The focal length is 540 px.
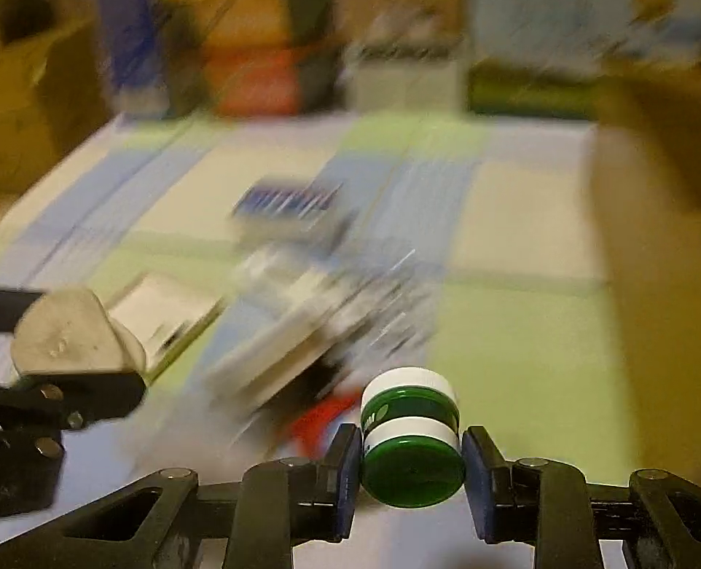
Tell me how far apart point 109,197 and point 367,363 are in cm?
35.7

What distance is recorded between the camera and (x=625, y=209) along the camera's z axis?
28.7cm

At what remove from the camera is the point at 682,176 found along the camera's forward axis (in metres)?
0.40

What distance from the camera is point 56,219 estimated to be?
0.50 m

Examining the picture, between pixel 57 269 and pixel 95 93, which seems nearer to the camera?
pixel 57 269

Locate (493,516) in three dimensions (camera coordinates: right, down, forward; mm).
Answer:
(26, 43, 91)

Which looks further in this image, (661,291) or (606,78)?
(606,78)

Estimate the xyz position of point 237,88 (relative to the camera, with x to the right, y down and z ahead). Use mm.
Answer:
(-136, -228, 600)

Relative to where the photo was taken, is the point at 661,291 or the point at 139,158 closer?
the point at 661,291

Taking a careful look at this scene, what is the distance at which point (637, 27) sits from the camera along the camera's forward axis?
1.561 ft

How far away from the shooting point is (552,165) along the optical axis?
1.634 ft

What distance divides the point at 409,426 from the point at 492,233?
1.045ft

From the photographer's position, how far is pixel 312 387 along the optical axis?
29.0 cm

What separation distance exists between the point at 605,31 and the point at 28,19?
1.96m

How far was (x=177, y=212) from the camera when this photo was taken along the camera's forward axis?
0.48 meters

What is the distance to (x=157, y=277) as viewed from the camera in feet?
1.35

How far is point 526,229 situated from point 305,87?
31.9 centimetres

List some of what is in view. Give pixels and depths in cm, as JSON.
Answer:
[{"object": "worktop", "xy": [530, 232], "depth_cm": 41.6}, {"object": "plug", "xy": [65, 332], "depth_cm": 17.2}]
